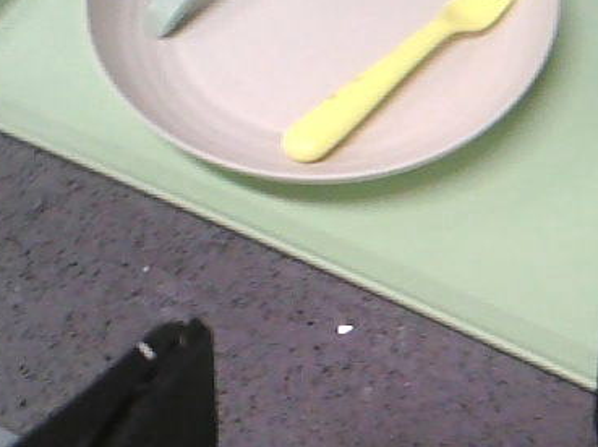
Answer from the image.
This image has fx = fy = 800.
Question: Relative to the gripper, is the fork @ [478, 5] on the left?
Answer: no

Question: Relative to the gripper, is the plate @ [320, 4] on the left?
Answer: yes

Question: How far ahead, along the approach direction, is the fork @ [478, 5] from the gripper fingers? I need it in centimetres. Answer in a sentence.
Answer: The approach depth from the fingertips to the fork @ [478, 5] is about 30.5 centimetres.

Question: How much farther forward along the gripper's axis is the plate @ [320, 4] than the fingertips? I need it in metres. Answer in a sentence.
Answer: Only counting the approach direction, the plate @ [320, 4] is forward of the fingertip plane by 0.315 metres.

